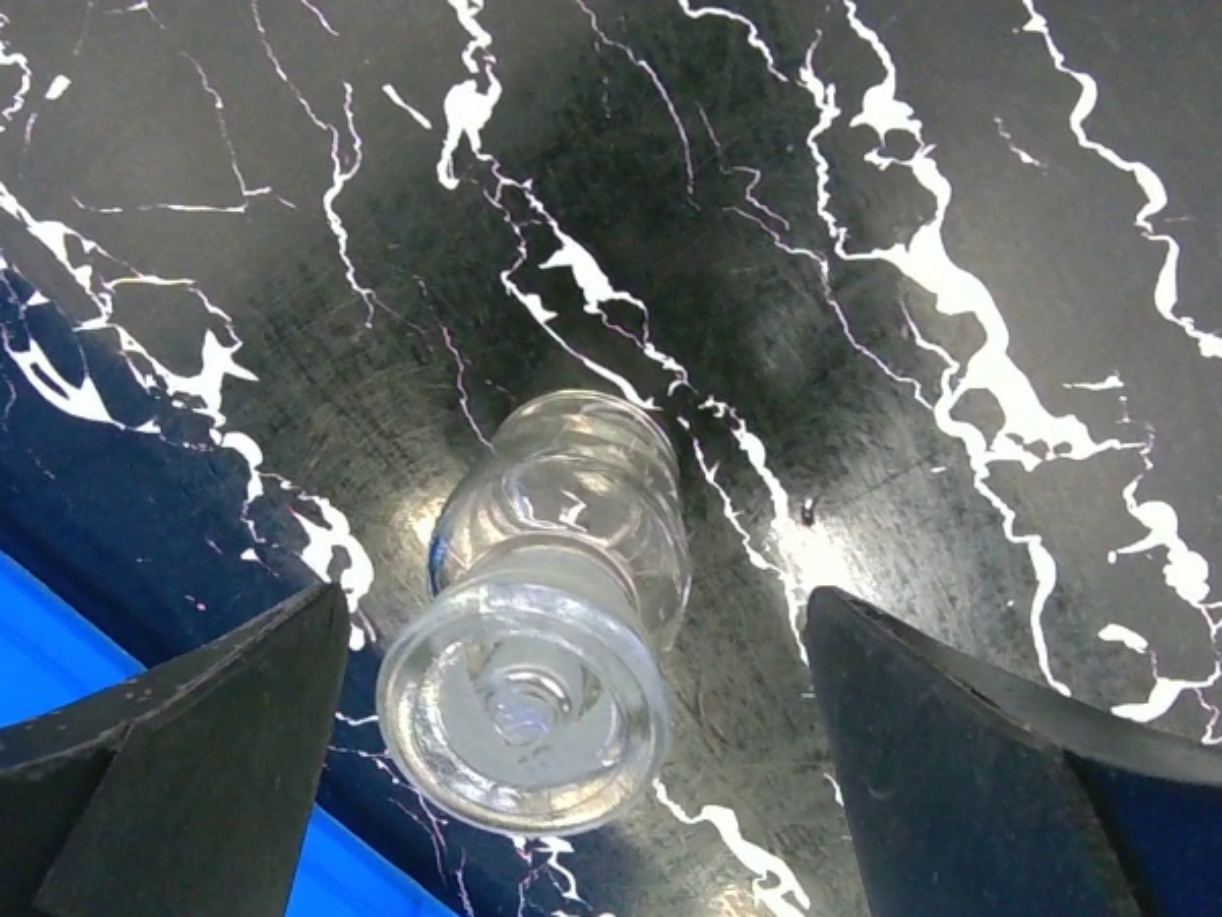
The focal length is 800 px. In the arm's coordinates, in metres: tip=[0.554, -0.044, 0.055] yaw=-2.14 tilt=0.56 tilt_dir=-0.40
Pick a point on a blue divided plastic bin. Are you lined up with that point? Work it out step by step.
Blue divided plastic bin: at (13, 655)
Spot straight below the gripper: (574, 600)
Offset right in the image ~ -0.135 m
Offset up in the image ~ -0.027 m
Image right, in the arm's axes = (cos(yaw), sin(yaw)) = (cos(-2.14), sin(-2.14)) = (-0.539, -0.842)
Image up, in the arm's axes = (-sin(yaw), cos(yaw)) = (0.842, -0.539)
Move = offset right * image right + offset up * image up = -0.135 * (-0.539, -0.842) + (-0.027) * (0.842, -0.539) = (0.050, 0.128) m
Goal = tip + move = (0.554, -0.044) + (0.050, 0.128) = (0.604, 0.084) m
Length of the move = sqrt(0.050**2 + 0.128**2) = 0.137 m
Lined up (within 0.02 m)? 0.137 >= 0.02, so no
